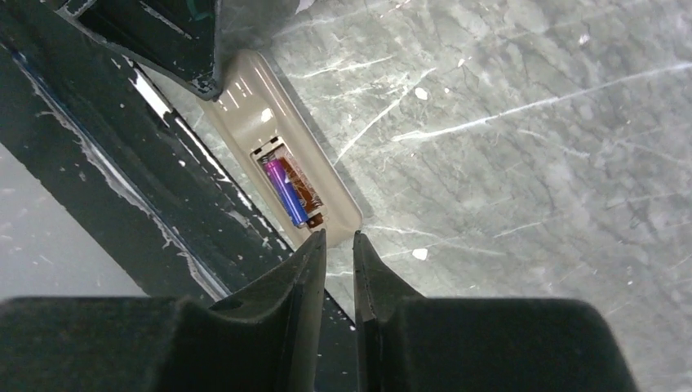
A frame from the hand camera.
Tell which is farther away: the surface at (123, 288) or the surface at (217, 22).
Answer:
The surface at (123, 288).
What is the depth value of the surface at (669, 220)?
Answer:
22.2 centimeters.
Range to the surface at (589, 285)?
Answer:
23.9 centimeters.
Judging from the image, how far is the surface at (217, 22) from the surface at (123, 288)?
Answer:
21.9 centimeters.
